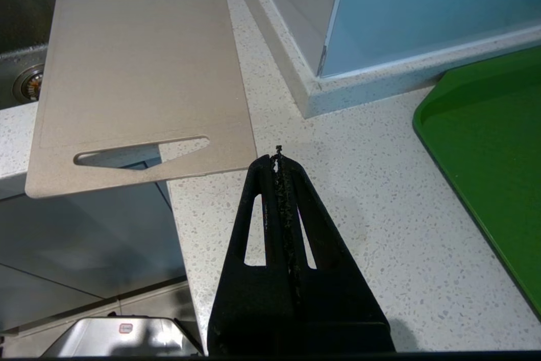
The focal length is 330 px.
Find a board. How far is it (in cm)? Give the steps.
Position in the image: (140, 85)
Edges: (40, 97), (240, 69)
Apparent size = √((240 − 40)² + (97 − 69)²) = 202 px
Real size ≈ 26.0 cm
Depth = focal length × real size ÷ apparent size = 330 × 26.0 ÷ 202 = 42.5 cm
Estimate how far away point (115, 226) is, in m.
0.581
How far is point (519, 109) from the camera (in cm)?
40.6
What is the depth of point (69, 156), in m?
0.382
